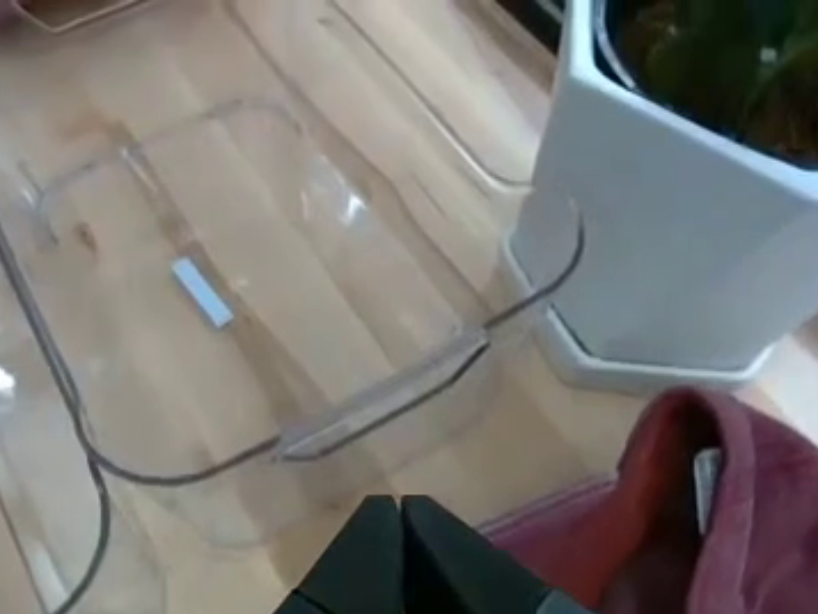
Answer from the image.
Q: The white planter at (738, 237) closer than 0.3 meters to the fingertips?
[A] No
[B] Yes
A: B
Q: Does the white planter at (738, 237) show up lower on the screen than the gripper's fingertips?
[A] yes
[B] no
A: B
